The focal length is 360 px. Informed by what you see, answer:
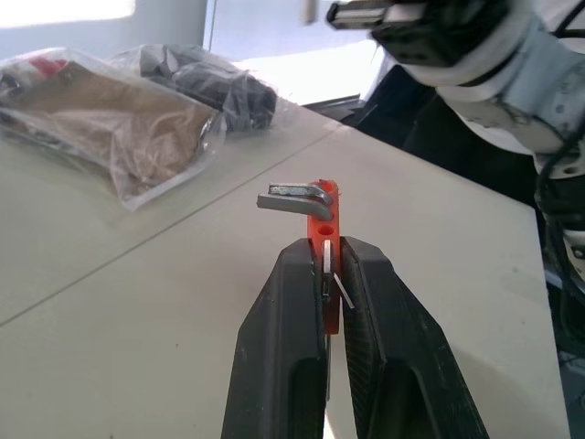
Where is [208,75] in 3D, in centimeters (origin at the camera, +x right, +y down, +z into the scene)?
(-11.5, -20.3, 50.1)

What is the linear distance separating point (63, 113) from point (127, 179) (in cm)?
11.9

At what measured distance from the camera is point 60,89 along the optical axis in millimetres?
418

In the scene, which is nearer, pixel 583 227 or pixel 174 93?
pixel 583 227

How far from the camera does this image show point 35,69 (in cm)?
42.7

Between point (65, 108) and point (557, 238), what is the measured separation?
48.1cm

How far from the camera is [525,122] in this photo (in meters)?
0.213

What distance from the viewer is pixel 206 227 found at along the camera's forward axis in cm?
36.5

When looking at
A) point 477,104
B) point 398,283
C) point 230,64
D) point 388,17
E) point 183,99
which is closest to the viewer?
point 398,283

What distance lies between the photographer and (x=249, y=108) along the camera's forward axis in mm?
527

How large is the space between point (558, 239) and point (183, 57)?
21.48 inches

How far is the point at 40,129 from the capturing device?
36.2 cm

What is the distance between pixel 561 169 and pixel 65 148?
420 mm

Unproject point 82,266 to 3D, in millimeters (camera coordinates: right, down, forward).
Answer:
(-165, 36, 284)

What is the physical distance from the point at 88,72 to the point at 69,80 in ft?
0.093

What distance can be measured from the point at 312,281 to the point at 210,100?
18.85 inches

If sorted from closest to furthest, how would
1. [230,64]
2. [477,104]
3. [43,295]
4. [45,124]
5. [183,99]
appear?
1. [477,104]
2. [43,295]
3. [45,124]
4. [183,99]
5. [230,64]

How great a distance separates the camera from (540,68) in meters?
0.191

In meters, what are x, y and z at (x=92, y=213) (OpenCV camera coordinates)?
(-0.186, -0.007, 0.335)

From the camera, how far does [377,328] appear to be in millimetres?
63

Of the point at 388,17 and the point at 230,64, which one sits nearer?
the point at 388,17

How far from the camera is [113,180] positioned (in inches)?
13.36

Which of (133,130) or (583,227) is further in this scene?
(133,130)
